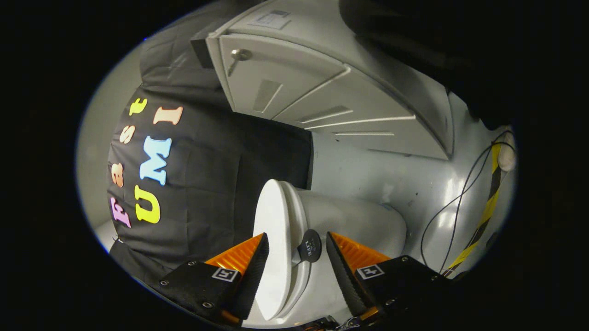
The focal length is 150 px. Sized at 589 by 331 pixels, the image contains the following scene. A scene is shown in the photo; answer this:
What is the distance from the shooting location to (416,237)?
1.019ft

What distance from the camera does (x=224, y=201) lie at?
869 millimetres

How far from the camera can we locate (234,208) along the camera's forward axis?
0.893 metres

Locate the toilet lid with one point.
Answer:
[271, 239]

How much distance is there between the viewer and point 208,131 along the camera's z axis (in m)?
0.834

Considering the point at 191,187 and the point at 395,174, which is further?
the point at 191,187

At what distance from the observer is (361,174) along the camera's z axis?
0.580 metres

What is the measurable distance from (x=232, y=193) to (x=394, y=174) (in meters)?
0.888

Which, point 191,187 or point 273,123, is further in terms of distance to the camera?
point 273,123

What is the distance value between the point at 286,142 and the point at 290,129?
0.412 feet

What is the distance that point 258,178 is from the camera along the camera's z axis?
3.167 feet

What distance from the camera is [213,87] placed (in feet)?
2.410

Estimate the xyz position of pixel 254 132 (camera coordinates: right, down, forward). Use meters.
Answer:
(-0.302, -0.303, 0.965)

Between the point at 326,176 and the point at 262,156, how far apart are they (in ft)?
1.461

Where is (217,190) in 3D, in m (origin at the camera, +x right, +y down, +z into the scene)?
(-0.517, 0.139, 0.857)

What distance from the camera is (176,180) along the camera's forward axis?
0.749 metres

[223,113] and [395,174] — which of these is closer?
[395,174]

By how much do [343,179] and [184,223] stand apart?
105.6 cm

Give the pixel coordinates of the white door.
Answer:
[294, 78]
